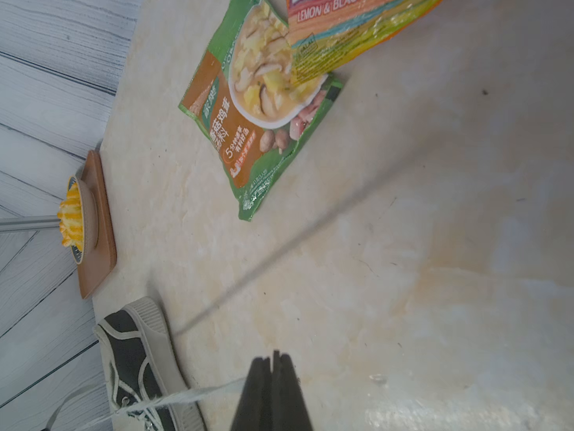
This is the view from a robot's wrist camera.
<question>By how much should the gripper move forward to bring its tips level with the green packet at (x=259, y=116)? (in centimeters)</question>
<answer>about 15 cm</answer>
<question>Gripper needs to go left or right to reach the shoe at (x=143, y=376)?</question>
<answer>left</answer>
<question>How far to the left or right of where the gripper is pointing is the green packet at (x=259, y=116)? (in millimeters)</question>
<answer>left by 11 mm</answer>
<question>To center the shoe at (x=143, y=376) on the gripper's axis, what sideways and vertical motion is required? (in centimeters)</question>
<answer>left by 16 cm and down by 23 cm</answer>
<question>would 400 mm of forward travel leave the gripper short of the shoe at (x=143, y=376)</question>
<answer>no</answer>
